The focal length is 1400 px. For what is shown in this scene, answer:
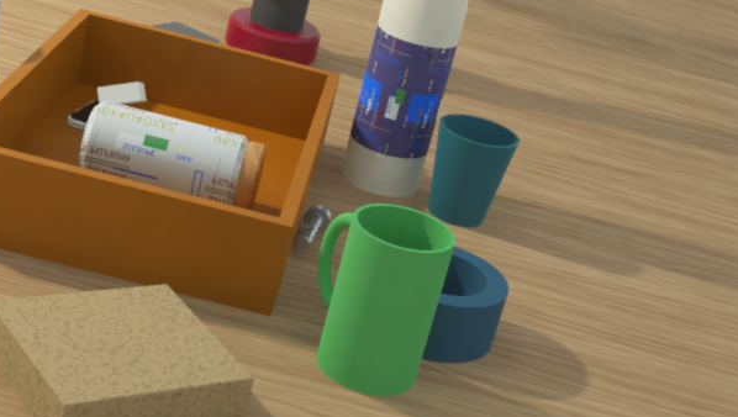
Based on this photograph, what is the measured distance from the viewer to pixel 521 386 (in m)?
1.040

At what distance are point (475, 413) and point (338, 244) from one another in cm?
25.2

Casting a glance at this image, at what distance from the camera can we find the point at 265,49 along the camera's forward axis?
1572 millimetres

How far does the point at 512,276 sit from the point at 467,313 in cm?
19.2

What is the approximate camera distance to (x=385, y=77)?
127.2 cm

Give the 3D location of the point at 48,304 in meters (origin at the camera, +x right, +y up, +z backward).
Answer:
(-0.209, -0.062, -0.919)

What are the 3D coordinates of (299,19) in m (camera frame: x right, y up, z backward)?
(-0.079, 0.216, -1.594)

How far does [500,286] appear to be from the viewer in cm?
107.4

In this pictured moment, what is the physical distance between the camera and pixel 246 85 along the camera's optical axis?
53.81 inches

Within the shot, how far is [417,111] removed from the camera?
4.205ft

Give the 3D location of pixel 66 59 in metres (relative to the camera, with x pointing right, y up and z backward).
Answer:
(-0.281, 0.138, -1.300)

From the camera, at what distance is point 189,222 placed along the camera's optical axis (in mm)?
1021

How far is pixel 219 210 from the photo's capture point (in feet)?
3.333

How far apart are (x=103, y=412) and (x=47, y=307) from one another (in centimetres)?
10.8

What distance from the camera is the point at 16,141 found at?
119.0 cm

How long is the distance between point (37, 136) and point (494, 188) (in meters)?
0.411
